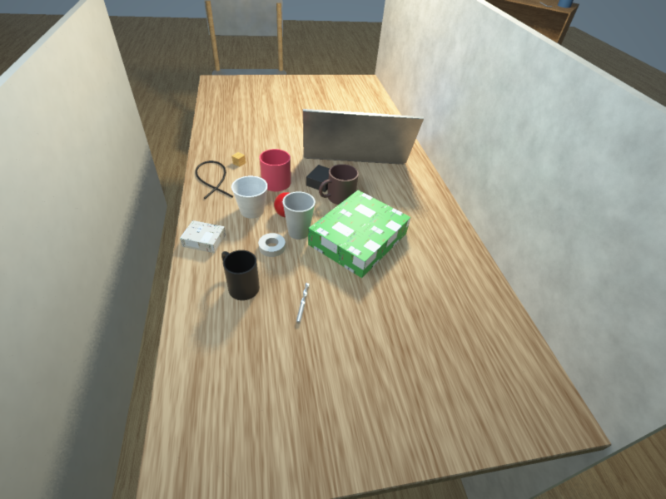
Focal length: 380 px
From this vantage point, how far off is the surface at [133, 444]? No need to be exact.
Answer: 126cm
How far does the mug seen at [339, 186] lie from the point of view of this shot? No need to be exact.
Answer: 104cm
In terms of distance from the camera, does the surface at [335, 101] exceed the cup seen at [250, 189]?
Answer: yes
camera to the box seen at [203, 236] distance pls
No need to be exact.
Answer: 92cm
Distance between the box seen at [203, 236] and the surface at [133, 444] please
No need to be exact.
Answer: 83cm
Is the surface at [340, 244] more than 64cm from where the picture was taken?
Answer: yes
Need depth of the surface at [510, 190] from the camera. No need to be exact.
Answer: 88cm
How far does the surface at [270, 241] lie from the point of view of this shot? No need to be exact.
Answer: 95cm
